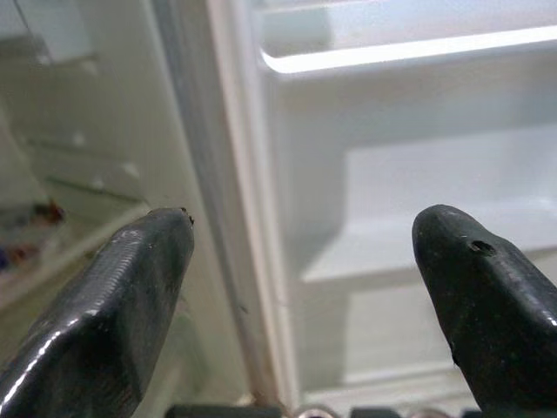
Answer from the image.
The point at (283, 248) and the point at (441, 318): which one is nearer to the camera?
Answer: point at (441, 318)
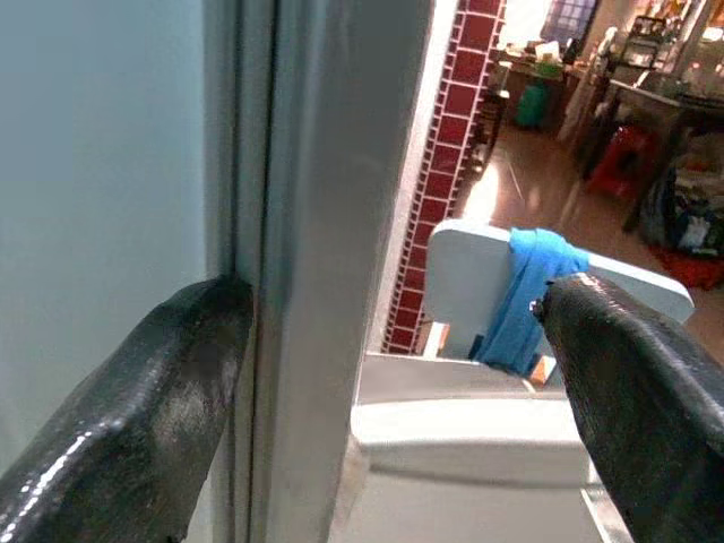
The point at (413, 317) and the point at (470, 358): which one is nearer to the camera?
Answer: point at (470, 358)
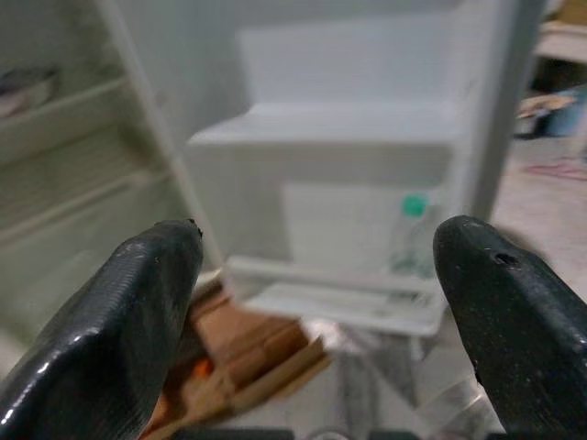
The point at (559, 246) and the point at (260, 216): which one is nearer to the camera?
Answer: point at (260, 216)
